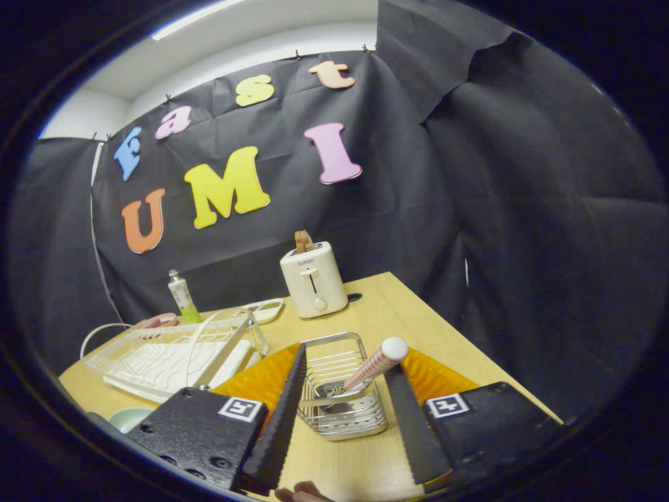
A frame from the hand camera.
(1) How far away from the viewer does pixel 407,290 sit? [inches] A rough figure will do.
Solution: 19 in
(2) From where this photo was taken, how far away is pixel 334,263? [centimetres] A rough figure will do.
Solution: 49 cm
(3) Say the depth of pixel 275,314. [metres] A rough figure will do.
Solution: 0.53 m
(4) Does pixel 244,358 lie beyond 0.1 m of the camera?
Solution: yes
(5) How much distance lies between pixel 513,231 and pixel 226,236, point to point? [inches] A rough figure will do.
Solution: 38 in
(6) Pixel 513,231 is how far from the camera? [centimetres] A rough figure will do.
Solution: 47 cm
